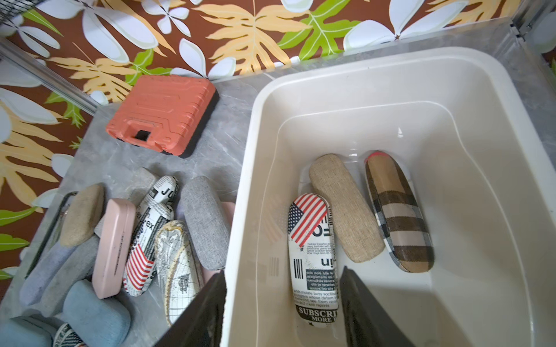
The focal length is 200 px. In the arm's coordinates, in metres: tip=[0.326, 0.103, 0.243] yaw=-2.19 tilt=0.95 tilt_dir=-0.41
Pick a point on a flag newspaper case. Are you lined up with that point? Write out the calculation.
Flag newspaper case: pixel (313, 255)
Where the gripper would land if it went straight down: (317, 279)
Gap right in the picture ≈ -0.003 m
Gap up in the picture ≈ 0.028 m
Picture right, in the arm's axes = (cos(yaw), sin(yaw)) = (cos(-2.19), sin(-2.19)) = (-0.580, -0.814)
Picture up, in the arm's axes = (-sin(yaw), cos(yaw)) = (0.814, -0.580)
Move = gap right × picture right + gap up × picture up = -0.003 × (-0.580, -0.814) + 0.028 × (0.814, -0.580) = (0.025, -0.014) m
New position = tip + move = (0.326, 0.103) + (0.025, -0.014) = (0.351, 0.089) m
Length of the move = √(0.025² + (-0.014)²) = 0.029 m
Lined up (within 0.02 m)? 0.029 ≥ 0.02, so no
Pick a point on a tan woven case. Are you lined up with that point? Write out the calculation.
Tan woven case: pixel (343, 207)
Where the gripper would land if it went straight down: (317, 279)
Gap right in the picture ≈ 0.044 m
Gap up in the picture ≈ 0.089 m
Picture right, in the arm's axes = (cos(yaw), sin(yaw)) = (cos(-2.19), sin(-2.19)) = (-0.580, -0.814)
Picture up, in the arm's axes = (-sin(yaw), cos(yaw)) = (0.814, -0.580)
Move = gap right × picture right + gap up × picture up = 0.044 × (-0.580, -0.814) + 0.089 × (0.814, -0.580) = (0.047, -0.087) m
New position = tip + move = (0.326, 0.103) + (0.047, -0.087) = (0.373, 0.016) m
Length of the move = √(0.047² + (-0.087)²) = 0.099 m
Lined up (within 0.02 m)? 0.099 ≥ 0.02, so no
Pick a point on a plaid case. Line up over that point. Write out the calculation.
Plaid case: pixel (397, 210)
Where the gripper would land if it went straight down: (317, 279)
Gap right in the picture ≈ 0.108 m
Gap up in the picture ≈ 0.074 m
Picture right, in the arm's axes = (cos(yaw), sin(yaw)) = (cos(-2.19), sin(-2.19)) = (-0.580, -0.814)
Picture up, in the arm's axes = (-sin(yaw), cos(yaw)) = (0.814, -0.580)
Move = gap right × picture right + gap up × picture up = 0.108 × (-0.580, -0.814) + 0.074 × (0.814, -0.580) = (-0.002, -0.131) m
New position = tip + move = (0.326, 0.103) + (-0.002, -0.131) = (0.324, -0.028) m
Length of the move = √((-0.002)² + (-0.131)²) = 0.131 m
Already lined up (within 0.02 m)? 0.131 ≥ 0.02, so no
